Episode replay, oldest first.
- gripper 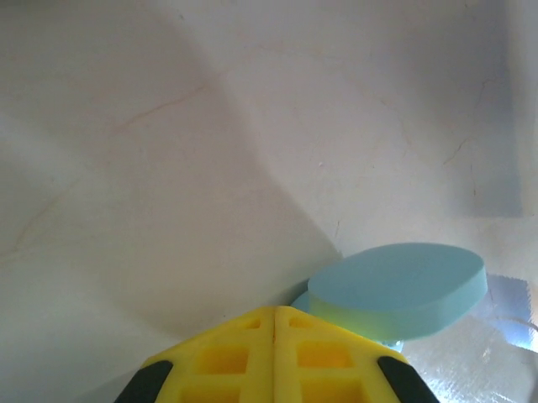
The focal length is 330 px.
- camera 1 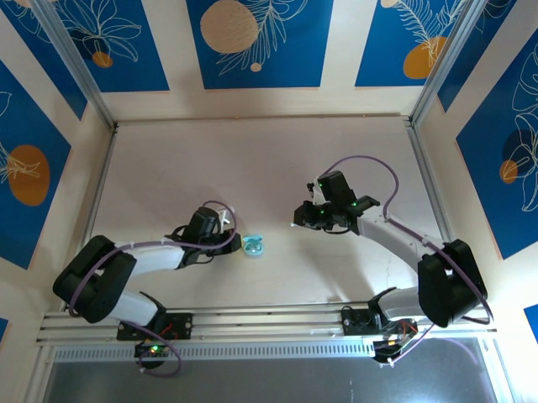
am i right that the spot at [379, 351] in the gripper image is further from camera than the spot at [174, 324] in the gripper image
No.
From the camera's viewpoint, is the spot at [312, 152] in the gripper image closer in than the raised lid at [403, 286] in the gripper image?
No.
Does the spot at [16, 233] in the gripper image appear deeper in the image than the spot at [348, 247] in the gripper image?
No.
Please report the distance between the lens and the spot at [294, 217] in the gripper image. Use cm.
12.0 cm.
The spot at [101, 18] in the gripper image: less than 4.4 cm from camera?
No.
